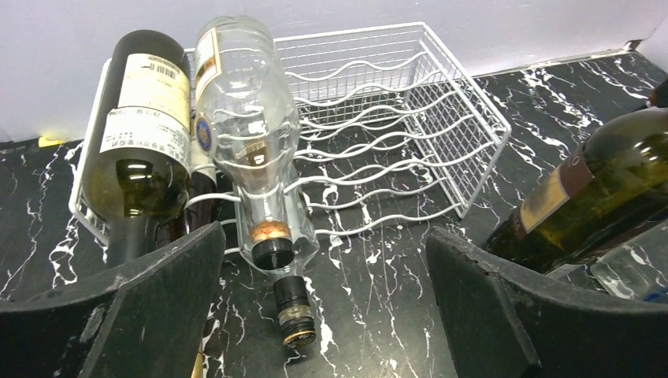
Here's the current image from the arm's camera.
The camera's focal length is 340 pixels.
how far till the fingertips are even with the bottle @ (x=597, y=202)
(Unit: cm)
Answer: 7.0 centimetres
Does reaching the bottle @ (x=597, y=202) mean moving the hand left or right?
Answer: right
